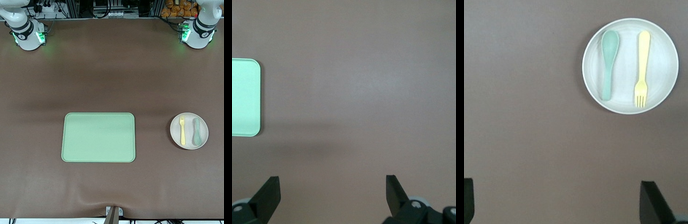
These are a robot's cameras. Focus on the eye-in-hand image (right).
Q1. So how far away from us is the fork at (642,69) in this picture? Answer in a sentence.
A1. It's about 59.9 cm away.

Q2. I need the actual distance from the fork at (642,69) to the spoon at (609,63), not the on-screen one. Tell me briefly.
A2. Around 7.2 cm, point to point.

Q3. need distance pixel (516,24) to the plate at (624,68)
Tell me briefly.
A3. Roughly 24.9 cm.

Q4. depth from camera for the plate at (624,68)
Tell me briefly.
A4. Close to 60.4 cm.

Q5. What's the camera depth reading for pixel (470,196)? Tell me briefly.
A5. Roughly 15.1 cm from the viewpoint.

